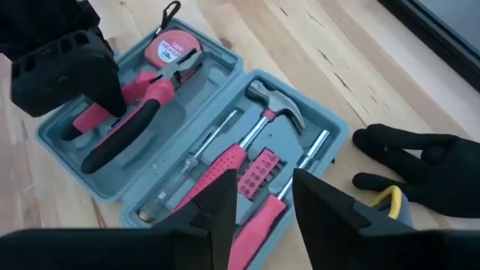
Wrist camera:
**Question:** With image rows numbered from the top starting at zero, is the row number of the pink dotted handle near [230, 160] smaller than that of the round red tape measure?
**Answer:** no

**Question:** If the photo is cropped starting at the lower edge, would the round red tape measure be removed before the pink dotted handle?
**Answer:** no

